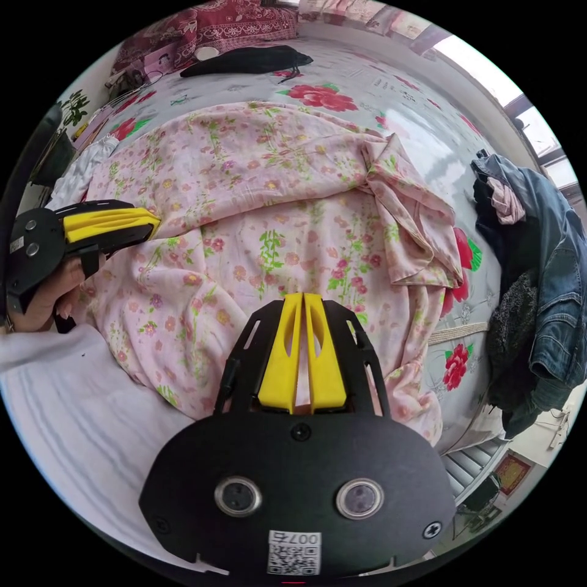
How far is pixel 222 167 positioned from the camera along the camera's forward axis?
161 millimetres

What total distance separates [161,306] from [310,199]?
0.651ft

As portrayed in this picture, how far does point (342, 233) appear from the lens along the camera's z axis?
178 mm

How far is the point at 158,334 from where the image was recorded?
13.7cm

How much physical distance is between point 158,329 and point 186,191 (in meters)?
0.161

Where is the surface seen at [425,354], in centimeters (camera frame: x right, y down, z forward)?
(16.1, 6.6, 16.9)

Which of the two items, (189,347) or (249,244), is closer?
(189,347)

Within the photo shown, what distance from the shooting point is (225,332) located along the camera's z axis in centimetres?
14.4

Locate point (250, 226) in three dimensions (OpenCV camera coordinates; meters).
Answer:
(-0.048, -0.078, 0.170)

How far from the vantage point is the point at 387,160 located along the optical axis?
14.9 centimetres

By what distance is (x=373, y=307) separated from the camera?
0.589ft

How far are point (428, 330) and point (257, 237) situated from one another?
22.8cm

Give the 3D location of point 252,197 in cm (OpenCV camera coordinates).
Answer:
(-4.4, -10.7, 15.7)

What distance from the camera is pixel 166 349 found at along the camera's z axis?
0.132 m

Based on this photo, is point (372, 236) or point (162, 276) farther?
point (372, 236)

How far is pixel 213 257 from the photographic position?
168 mm

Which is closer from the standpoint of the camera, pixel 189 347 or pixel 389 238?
pixel 189 347

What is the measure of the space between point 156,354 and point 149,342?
15 mm

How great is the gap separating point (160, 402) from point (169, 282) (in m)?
0.124

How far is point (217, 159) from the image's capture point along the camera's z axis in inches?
6.35

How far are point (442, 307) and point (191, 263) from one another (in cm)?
31.1
